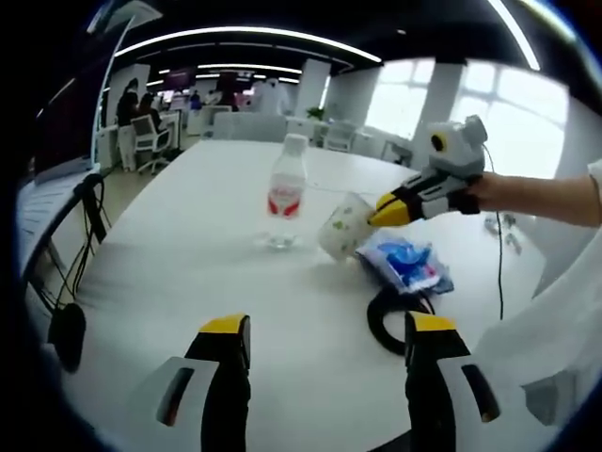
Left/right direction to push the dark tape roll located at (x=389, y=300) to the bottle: left.
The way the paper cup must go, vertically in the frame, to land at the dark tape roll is down.
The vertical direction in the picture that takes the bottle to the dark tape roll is down.
